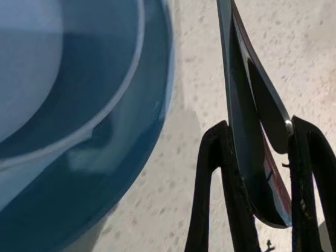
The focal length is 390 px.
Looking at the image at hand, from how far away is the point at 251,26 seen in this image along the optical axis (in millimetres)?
231

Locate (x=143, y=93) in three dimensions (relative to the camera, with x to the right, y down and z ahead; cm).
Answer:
(-0.9, -1.3, 16.4)

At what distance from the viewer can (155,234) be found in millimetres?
168

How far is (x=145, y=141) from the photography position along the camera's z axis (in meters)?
0.156

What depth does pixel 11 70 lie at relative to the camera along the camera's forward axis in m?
0.163

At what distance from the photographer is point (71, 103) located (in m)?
0.157

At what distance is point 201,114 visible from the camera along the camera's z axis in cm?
19.6

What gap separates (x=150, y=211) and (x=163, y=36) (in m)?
0.073

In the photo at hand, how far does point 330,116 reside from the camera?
0.255 m

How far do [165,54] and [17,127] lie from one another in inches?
2.46

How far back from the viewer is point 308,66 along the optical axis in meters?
0.253

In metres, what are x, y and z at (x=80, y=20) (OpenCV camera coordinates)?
(-0.034, -0.042, 0.169)

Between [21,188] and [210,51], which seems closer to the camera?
[21,188]

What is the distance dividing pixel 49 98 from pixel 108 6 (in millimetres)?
43

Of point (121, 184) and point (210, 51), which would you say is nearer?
point (121, 184)

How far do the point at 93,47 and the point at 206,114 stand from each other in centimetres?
6.3
